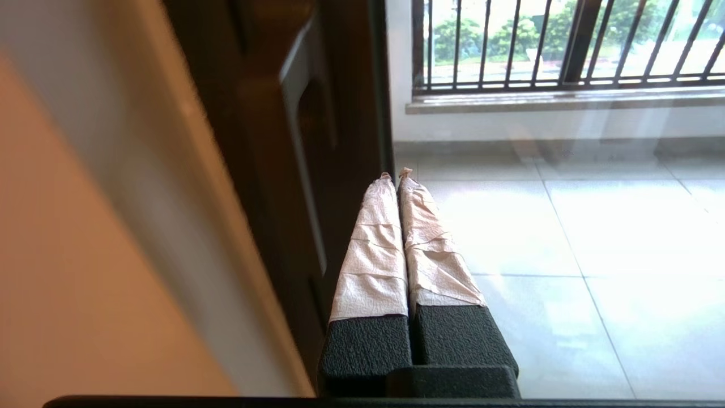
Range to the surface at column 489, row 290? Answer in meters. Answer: approx. 1.323 meters
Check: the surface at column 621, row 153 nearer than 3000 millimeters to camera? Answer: yes
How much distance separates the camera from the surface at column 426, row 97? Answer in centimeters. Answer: approx. 176.3 centimeters
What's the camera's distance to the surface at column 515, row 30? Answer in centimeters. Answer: approx. 158.5 centimeters
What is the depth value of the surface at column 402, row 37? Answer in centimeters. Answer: approx. 154.3 centimeters
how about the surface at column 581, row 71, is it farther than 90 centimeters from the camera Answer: yes
